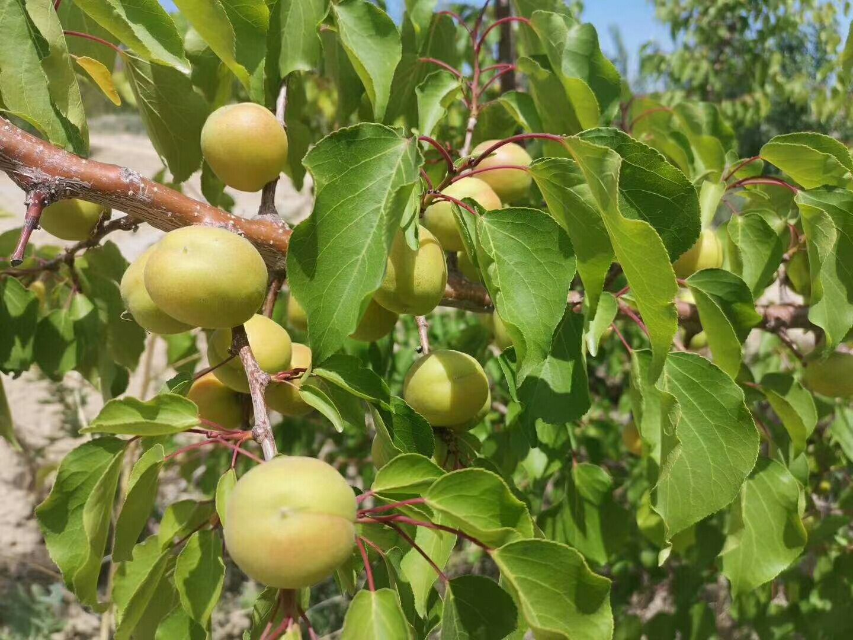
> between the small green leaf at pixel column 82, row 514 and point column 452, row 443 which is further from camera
Point column 452, row 443.
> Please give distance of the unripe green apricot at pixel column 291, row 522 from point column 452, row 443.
14.7 cm.
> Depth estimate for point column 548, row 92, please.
44.4 cm.
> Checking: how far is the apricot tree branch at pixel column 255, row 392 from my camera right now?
34.8 cm.
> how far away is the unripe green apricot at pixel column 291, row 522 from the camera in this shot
29.5 cm.
